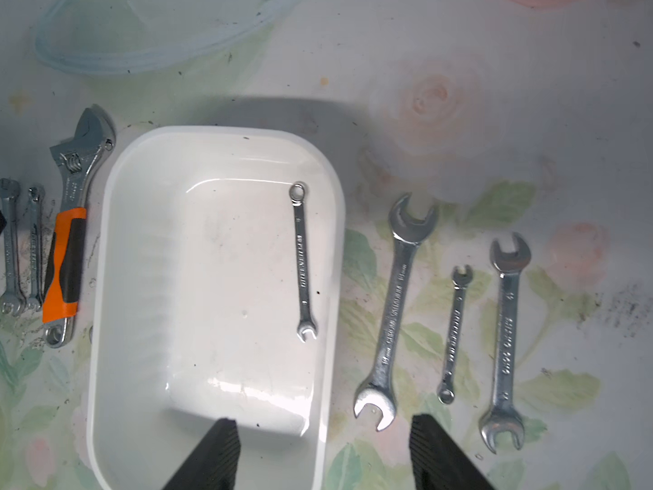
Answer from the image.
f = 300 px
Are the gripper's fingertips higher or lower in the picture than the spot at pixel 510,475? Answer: higher
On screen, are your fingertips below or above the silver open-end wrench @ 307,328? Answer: below
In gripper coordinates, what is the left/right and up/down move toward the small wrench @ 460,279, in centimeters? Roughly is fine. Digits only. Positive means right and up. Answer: [+11, -4]
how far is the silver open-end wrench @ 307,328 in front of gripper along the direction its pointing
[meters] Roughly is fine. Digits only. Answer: 0.14
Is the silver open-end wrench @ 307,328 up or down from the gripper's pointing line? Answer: down
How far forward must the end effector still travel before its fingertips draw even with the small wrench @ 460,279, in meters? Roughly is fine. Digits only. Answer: 0.14
